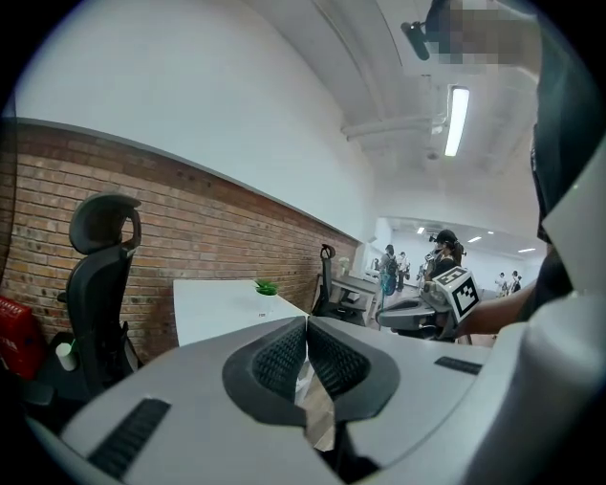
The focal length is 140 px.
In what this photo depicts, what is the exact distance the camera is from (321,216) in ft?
5.367

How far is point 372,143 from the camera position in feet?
7.280

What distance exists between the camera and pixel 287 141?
1.081 m

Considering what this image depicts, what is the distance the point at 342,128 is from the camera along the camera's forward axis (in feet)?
5.689

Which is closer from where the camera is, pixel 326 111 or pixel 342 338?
pixel 342 338

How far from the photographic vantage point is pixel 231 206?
960mm

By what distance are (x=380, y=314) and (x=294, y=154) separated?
52.59 inches

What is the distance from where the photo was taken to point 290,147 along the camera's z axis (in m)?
1.119

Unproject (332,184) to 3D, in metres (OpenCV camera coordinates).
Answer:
(0.366, -0.737, 1.725)

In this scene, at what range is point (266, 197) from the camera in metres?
1.171

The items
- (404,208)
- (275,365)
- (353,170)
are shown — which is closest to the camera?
(275,365)

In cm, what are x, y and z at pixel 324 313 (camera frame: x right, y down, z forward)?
(23.6, 78.2, 148.5)

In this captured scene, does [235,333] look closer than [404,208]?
Yes

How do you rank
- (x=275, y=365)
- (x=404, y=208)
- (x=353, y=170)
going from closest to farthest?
(x=275, y=365), (x=353, y=170), (x=404, y=208)

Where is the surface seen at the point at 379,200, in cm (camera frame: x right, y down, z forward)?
(182.8, -100.6, 312.1)

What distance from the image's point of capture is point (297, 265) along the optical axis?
163.4 centimetres

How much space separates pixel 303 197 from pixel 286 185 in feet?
0.795

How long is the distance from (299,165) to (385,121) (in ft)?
4.663

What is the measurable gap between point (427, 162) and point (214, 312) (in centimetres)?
396.4

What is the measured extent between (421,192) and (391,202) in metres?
0.720

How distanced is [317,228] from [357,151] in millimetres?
1744

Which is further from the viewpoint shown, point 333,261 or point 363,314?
point 333,261

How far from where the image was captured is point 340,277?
80.03 inches
